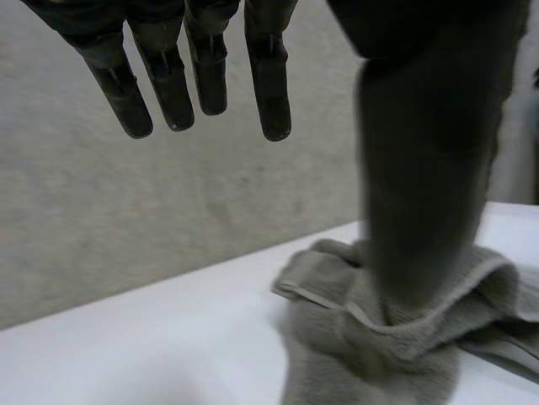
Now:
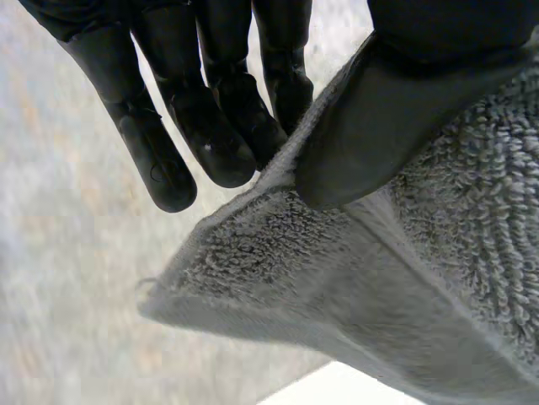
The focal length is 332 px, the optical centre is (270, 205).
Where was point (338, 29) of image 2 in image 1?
out of view
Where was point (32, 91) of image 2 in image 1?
out of view
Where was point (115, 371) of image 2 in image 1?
out of view
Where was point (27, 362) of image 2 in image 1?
out of view
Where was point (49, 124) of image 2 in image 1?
out of view
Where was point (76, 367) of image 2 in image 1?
out of view
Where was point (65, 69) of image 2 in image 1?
out of view
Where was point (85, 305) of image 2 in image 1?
out of view
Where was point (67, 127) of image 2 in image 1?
out of view
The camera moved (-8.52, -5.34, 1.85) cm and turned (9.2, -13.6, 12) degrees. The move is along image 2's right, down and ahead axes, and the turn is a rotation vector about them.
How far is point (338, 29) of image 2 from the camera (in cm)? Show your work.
In image 1: out of view, so can't triangulate
Estimated depth: about 69.0 cm
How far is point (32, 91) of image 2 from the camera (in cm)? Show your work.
In image 1: out of view, so can't triangulate
Estimated depth: about 52.6 cm
